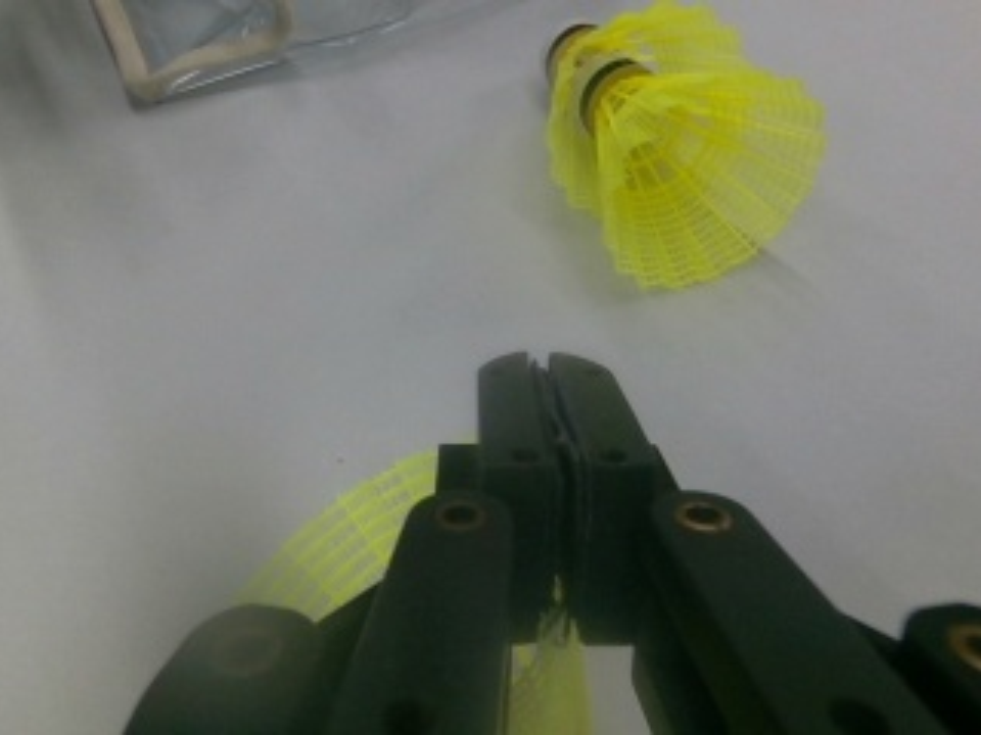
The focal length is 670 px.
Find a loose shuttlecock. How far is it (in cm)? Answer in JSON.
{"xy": [688, 151], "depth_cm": 21.2}
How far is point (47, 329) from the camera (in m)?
0.209
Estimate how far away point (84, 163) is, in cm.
25.0
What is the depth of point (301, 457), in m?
0.178
